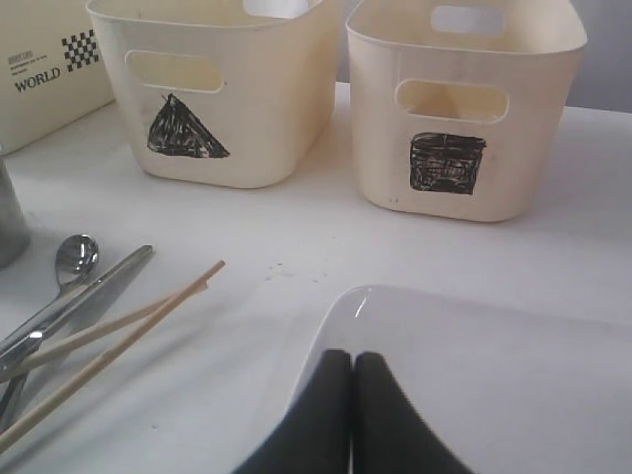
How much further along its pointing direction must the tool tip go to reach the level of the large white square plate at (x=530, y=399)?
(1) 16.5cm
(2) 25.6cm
1
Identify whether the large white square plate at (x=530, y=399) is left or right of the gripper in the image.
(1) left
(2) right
2
